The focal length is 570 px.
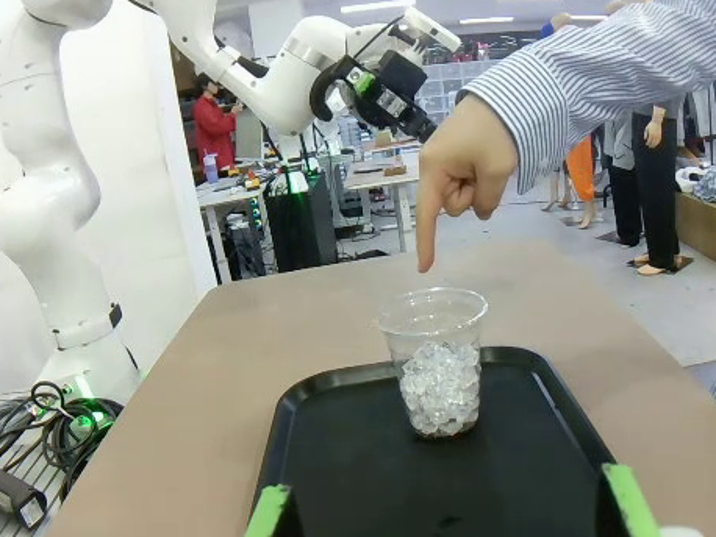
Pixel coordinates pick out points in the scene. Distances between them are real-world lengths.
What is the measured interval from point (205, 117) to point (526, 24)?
11.294ft

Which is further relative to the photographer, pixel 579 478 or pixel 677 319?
pixel 677 319

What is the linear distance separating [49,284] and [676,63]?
0.812 m

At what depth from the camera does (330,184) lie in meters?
3.859

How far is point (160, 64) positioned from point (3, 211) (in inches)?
52.17

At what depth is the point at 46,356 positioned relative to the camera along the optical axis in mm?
2080

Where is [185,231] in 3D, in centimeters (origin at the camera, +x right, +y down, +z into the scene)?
(-59.8, -13.2, 191.3)

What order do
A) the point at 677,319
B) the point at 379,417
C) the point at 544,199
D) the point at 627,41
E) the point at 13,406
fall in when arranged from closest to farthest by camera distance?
the point at 627,41 < the point at 379,417 < the point at 13,406 < the point at 677,319 < the point at 544,199

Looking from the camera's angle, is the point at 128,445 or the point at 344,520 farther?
the point at 128,445

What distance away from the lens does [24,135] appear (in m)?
0.704

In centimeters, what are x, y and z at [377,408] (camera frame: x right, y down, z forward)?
(1.7, 12.5, 49.8)

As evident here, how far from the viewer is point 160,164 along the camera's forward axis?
1817 millimetres

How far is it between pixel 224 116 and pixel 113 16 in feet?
9.035

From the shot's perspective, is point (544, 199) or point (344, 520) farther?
point (544, 199)

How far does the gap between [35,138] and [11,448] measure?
0.463m

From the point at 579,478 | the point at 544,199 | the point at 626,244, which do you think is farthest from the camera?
the point at 544,199

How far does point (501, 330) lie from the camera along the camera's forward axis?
60.9 cm

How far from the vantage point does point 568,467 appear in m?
0.364

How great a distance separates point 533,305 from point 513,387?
7.73 inches

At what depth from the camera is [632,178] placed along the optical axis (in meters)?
3.393

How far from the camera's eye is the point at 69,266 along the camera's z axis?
29.70 inches

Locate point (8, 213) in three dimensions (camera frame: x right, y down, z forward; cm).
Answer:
(-46.2, -8.0, 65.6)

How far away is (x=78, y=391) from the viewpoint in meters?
0.783
